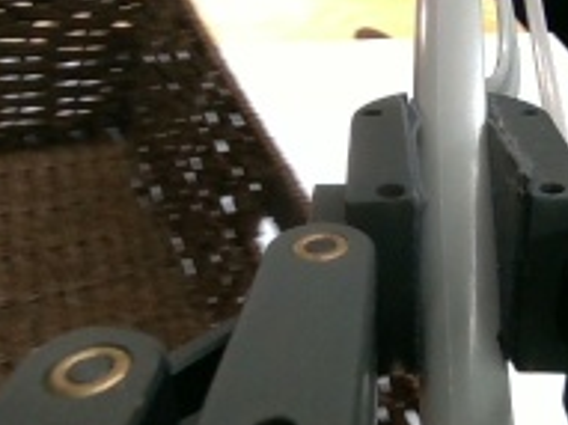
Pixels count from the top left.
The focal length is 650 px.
Quick one: depth of the point at (x=278, y=117) (cm)? Reply in plain English. 46.9 cm or so.
Could you tell me how far apart the point at (x=25, y=167) and the point at (x=263, y=135) really are (cm)? Reply in plain English. My estimate is 15.7 cm.
distance the point at (x=278, y=117) and the point at (x=453, y=141)
Use cm. Reply in plain English. Around 36.9 cm.
